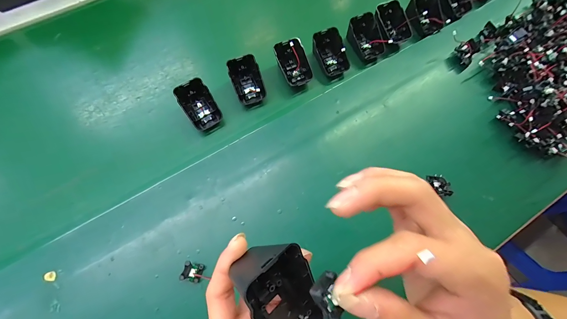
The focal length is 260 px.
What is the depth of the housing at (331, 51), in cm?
40.6
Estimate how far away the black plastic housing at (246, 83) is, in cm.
38.9
